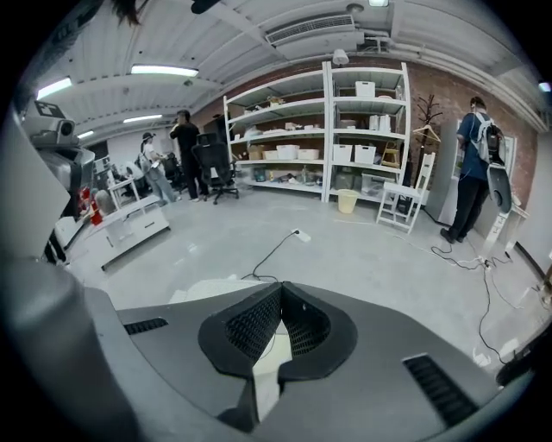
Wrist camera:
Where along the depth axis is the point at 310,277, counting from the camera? Roughly 78.4 cm from the viewpoint.
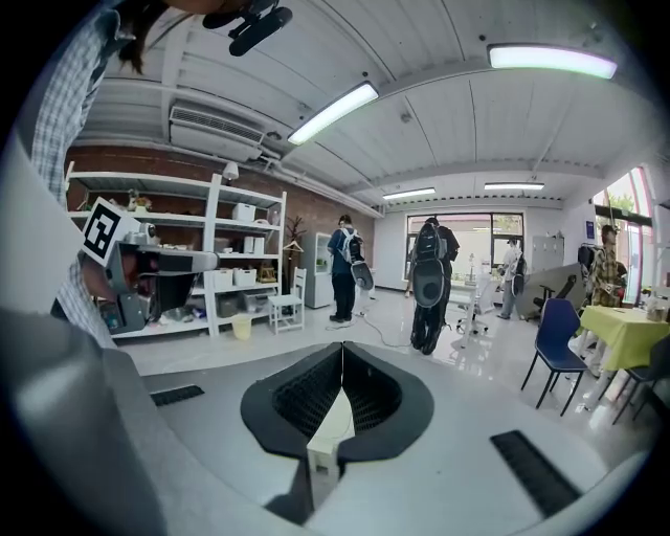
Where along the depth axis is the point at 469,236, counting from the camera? Roughly 365.5 cm from the viewpoint.
